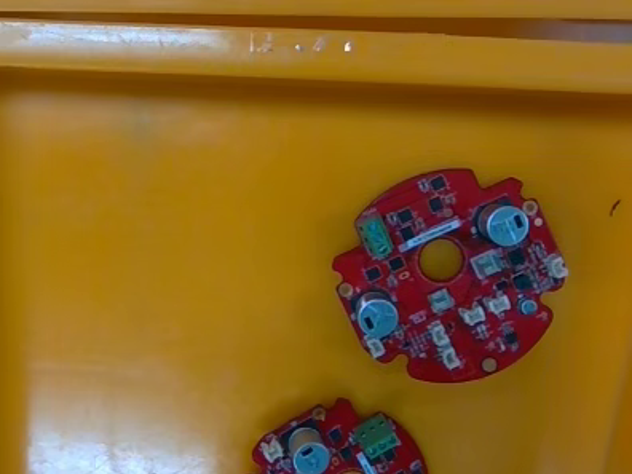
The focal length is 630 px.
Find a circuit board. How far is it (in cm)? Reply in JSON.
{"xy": [495, 308], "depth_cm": 26.2}
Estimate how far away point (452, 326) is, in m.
0.27
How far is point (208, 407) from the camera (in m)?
0.29
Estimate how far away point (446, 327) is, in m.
0.27
